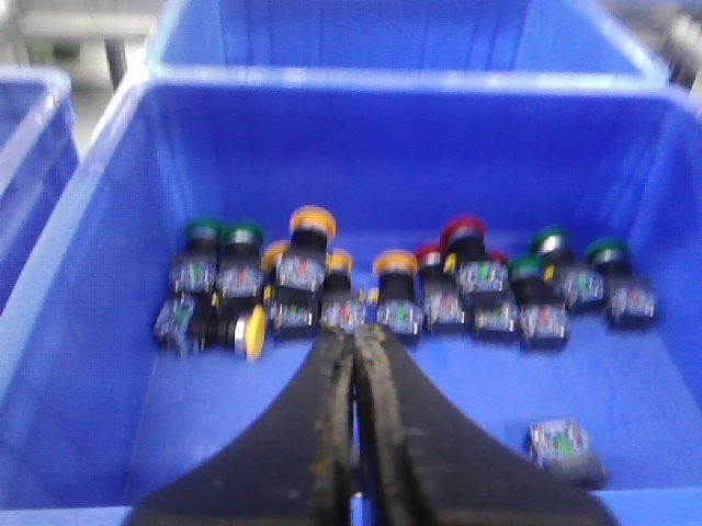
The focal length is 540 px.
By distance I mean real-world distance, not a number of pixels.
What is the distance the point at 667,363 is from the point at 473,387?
0.156m

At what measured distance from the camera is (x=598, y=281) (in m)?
0.446

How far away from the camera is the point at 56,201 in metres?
0.357

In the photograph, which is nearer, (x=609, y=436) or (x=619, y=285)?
(x=609, y=436)

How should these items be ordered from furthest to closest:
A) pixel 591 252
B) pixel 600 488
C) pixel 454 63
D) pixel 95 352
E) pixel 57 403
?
pixel 454 63
pixel 591 252
pixel 600 488
pixel 95 352
pixel 57 403

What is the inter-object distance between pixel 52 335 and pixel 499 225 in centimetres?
38.4

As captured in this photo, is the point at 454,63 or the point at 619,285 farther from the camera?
the point at 454,63

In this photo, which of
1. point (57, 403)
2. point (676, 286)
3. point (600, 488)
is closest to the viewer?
point (57, 403)

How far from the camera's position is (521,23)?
0.702 metres

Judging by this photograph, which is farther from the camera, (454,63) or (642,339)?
(454,63)

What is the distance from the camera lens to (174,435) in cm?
35.9

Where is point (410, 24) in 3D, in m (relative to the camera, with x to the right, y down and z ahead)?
(0.076, -0.277, 0.698)

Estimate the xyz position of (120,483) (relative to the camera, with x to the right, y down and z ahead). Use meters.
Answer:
(-0.140, 0.149, 0.329)

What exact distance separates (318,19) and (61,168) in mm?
423

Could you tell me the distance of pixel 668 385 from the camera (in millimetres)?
408

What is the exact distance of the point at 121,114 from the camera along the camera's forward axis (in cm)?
35.4

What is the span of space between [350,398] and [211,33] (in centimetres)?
59.0

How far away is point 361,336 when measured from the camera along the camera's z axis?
0.113 m

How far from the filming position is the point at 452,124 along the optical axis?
42.9 cm

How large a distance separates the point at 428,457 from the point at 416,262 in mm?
395

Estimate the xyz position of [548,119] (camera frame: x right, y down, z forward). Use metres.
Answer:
(0.157, -0.095, 0.432)

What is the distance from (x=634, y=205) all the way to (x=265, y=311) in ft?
1.080

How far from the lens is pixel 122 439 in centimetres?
33.4
